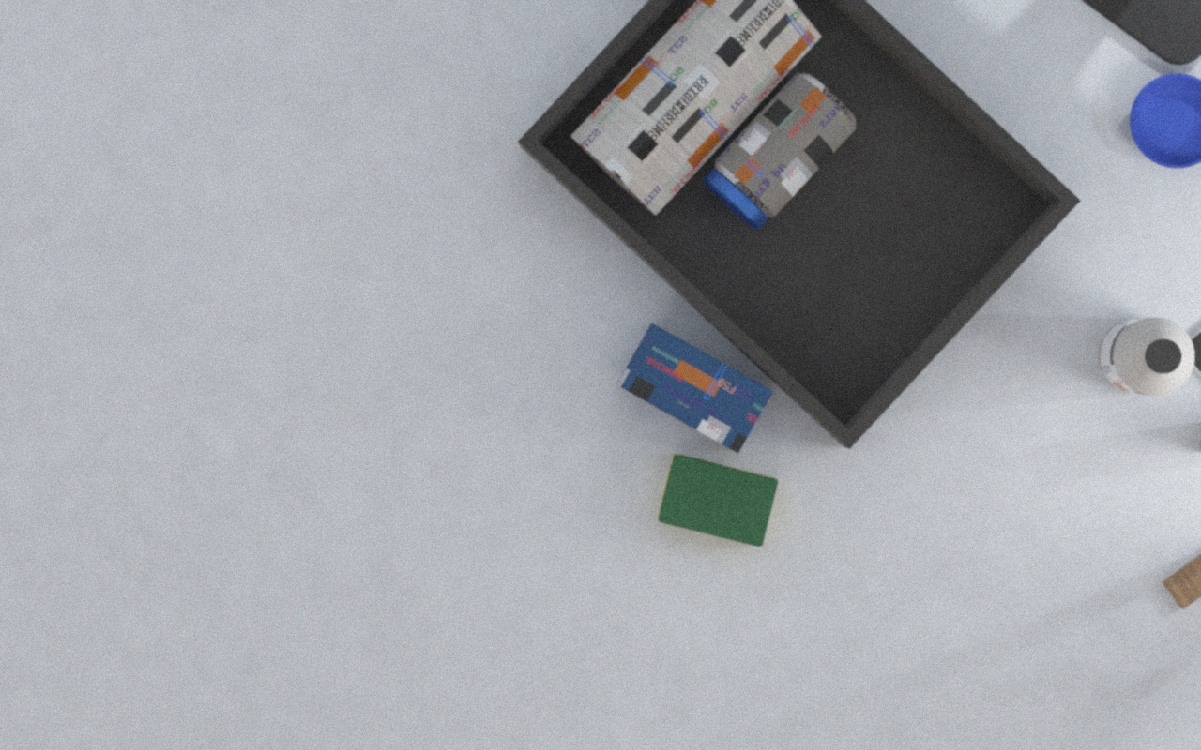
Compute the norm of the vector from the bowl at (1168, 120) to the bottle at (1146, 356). around 0.26 m
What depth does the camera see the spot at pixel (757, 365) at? around 2.85 m
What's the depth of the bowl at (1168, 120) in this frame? around 2.89 m
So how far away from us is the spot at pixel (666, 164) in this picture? around 2.82 m
